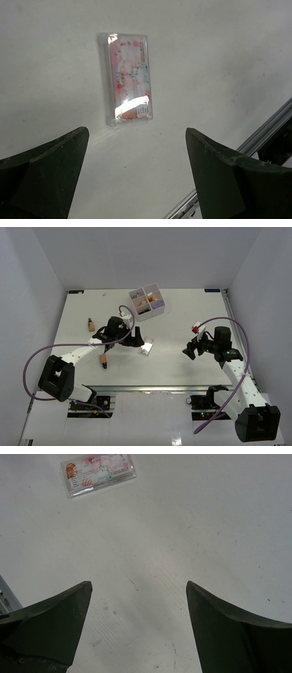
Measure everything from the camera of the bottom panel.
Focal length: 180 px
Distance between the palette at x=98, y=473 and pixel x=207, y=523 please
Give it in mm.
~197 millimeters
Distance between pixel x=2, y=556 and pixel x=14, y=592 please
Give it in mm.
~65 millimeters
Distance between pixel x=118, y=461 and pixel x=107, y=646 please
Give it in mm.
~296 millimeters
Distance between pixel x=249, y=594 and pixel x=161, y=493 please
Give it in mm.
~215 millimeters
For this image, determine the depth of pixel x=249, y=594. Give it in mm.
~272 millimeters
